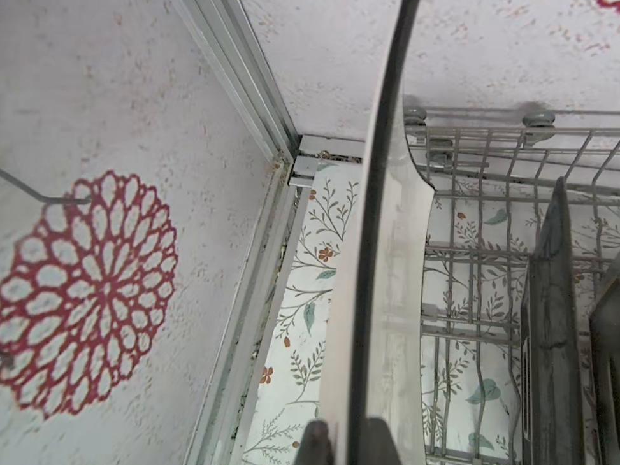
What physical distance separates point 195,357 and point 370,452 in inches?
17.16

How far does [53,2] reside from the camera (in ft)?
0.877

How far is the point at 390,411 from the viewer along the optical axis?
0.136 m

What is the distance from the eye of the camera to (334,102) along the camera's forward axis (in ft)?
1.612

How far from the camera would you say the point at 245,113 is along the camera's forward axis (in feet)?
1.626

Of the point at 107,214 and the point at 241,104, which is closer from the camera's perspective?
the point at 107,214

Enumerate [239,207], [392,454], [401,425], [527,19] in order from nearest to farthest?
[392,454], [401,425], [527,19], [239,207]

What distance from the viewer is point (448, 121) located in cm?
45.0

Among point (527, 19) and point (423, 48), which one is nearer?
point (527, 19)

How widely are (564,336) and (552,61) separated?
254 mm

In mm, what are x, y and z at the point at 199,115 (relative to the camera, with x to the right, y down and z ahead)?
(-106, -108, 424)

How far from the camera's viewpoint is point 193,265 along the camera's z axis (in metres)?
0.454

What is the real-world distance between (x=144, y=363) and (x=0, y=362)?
13.9 centimetres

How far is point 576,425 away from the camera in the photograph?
0.188m

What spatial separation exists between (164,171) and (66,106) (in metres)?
0.109

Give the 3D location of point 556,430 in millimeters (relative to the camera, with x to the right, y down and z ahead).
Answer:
(124, 92, 209)

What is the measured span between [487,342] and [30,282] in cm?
37.4

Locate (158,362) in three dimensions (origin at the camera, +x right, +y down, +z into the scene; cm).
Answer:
(-14.0, 11.2, 43.0)

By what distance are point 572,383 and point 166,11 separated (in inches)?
14.78

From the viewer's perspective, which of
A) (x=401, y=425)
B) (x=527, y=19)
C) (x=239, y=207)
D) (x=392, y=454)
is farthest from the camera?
(x=239, y=207)

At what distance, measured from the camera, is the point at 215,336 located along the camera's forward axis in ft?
1.713

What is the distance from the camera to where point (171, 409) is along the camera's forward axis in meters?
0.464

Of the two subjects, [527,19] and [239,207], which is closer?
[527,19]
